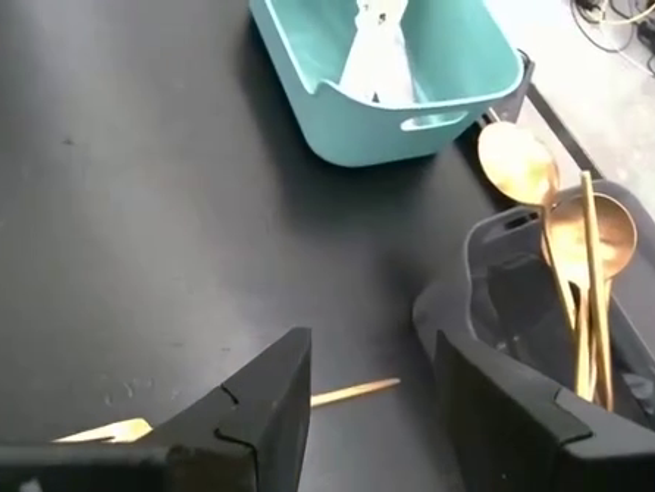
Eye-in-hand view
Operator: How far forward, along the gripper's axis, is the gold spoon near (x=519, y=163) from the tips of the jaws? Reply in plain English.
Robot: 16.7 cm.
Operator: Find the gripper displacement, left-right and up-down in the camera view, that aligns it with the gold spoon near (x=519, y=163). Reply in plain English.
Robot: Jog 9.1 cm right and 1.7 cm up.
